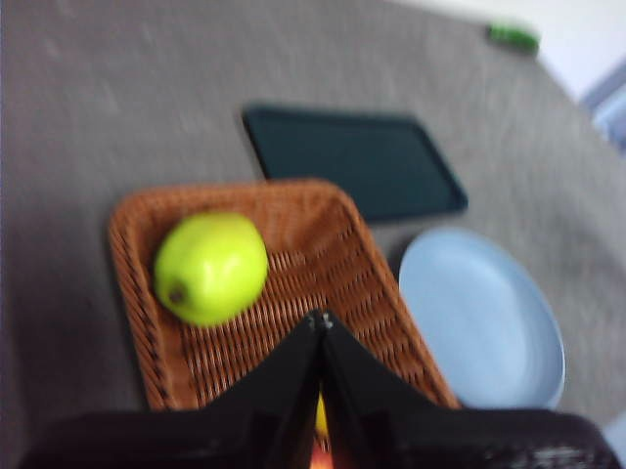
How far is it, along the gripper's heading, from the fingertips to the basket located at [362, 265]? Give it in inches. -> Along the gripper's pointing direction, the basket located at [362, 265] lies ahead of the fingertips by 8.7 inches.
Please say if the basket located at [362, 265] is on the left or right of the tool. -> For alignment with the basket located at [362, 265], the direction of travel is right.
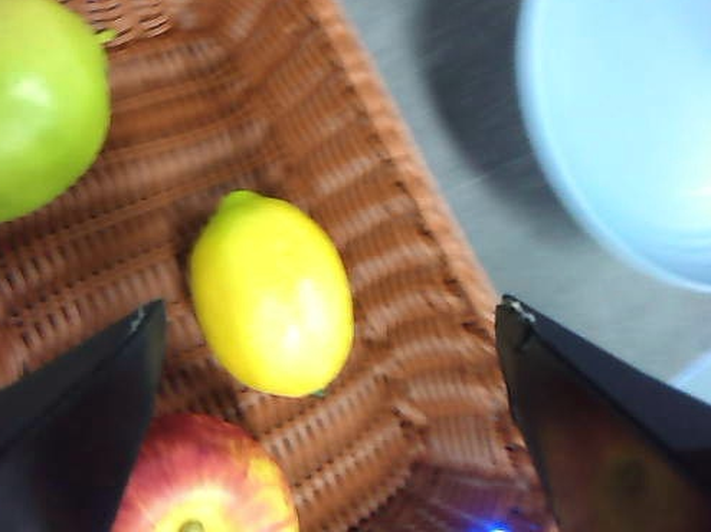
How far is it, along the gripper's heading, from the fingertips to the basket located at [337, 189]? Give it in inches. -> Along the gripper's pointing direction, the basket located at [337, 189] lies ahead of the fingertips by 6.0 inches.
